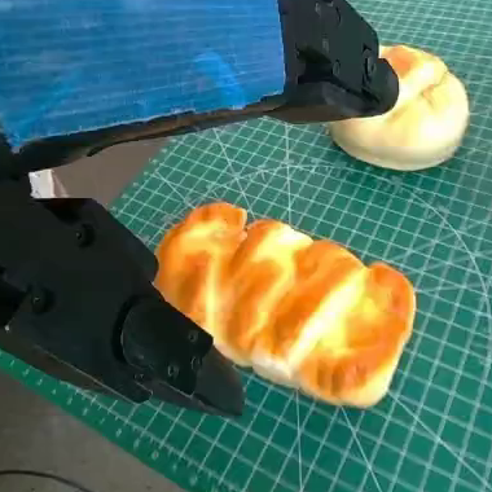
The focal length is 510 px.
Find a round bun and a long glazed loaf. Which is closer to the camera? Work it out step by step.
Round bun: at (405, 115), depth ~ 25.7 cm
Long glazed loaf: at (286, 302), depth ~ 19.1 cm
Depths: 19.1 < 25.7
Answer: long glazed loaf
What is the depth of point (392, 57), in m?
0.272
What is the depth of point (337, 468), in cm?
19.0
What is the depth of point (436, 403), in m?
0.201
